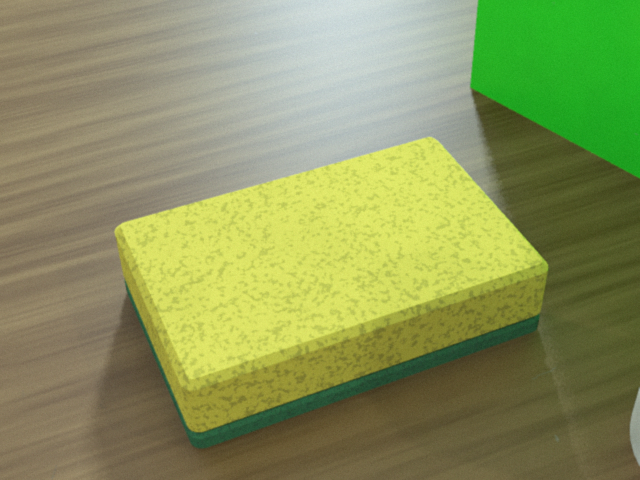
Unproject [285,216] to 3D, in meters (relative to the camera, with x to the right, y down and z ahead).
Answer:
(-0.010, -0.007, 0.301)

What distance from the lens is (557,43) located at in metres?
0.35

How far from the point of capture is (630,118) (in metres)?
0.34

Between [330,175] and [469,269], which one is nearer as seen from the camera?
[469,269]

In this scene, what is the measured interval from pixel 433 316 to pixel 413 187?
50 mm

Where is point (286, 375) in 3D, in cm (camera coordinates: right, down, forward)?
(-0.9, 3.5, 26.6)

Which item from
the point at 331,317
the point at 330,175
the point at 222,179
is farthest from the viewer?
the point at 222,179

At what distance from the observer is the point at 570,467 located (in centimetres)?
26.5

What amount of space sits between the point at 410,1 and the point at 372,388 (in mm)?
222

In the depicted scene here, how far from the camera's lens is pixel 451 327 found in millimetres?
282

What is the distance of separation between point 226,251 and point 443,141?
115mm

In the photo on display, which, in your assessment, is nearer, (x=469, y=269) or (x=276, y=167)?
(x=469, y=269)

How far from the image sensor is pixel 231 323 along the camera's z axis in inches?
10.59

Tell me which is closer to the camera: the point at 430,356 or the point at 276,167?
the point at 430,356

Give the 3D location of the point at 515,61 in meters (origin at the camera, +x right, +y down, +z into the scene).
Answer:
(0.071, -0.065, 0.373)

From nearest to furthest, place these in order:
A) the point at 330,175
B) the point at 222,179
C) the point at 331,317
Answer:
the point at 331,317, the point at 330,175, the point at 222,179

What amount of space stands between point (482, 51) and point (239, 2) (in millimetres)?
123

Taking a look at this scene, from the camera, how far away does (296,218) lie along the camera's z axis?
0.985 ft

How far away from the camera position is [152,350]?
294 millimetres

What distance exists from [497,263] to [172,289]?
3.53 inches

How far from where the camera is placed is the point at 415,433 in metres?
0.27

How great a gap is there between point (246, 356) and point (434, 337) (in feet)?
0.18

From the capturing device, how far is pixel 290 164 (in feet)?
1.19
